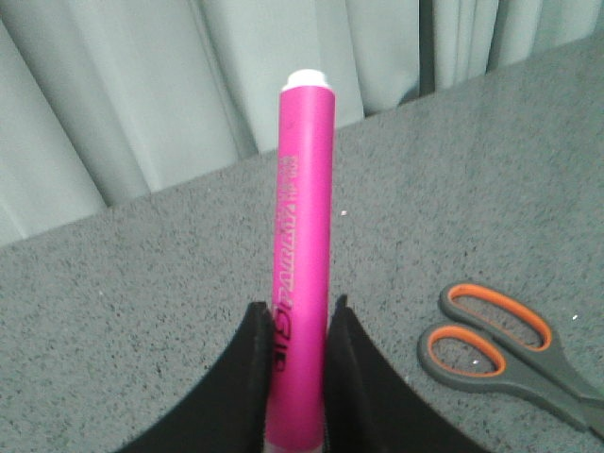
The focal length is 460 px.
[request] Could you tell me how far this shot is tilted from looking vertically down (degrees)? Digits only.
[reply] 47
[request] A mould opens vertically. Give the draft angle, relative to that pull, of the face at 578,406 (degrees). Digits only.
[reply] 88
